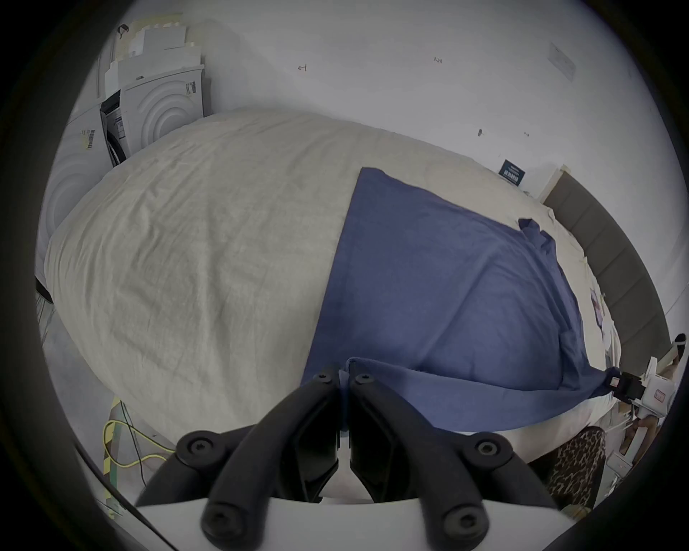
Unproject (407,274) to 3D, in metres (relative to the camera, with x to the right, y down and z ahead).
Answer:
(0.082, -0.002, 0.257)

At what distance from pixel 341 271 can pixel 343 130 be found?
0.660 metres

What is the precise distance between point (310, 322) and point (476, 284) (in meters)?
0.250

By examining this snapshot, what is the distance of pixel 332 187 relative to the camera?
344 mm

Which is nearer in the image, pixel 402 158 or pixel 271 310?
pixel 271 310

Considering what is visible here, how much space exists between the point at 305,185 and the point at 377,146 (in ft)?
1.240

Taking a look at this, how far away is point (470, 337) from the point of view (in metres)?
0.220

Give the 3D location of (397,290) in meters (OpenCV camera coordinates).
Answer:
(0.064, 0.017, 0.241)

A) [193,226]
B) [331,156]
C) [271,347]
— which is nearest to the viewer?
[271,347]

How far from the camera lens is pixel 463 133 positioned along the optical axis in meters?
0.776

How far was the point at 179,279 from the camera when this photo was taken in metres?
0.192

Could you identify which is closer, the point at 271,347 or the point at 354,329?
the point at 271,347

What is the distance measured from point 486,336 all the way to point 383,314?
0.499ft

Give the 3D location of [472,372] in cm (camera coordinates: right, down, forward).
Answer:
(15.0, 11.4, 19.2)

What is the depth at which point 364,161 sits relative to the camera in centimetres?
44.1

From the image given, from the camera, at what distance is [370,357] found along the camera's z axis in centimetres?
18.8

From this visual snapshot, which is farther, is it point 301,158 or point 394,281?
point 301,158

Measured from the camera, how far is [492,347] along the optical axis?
0.216 metres

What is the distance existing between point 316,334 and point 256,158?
0.410m

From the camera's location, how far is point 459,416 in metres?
0.153

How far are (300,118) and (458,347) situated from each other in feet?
3.136

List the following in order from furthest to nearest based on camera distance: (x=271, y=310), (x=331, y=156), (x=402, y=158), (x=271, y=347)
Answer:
(x=402, y=158)
(x=331, y=156)
(x=271, y=310)
(x=271, y=347)

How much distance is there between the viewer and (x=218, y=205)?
0.903ft
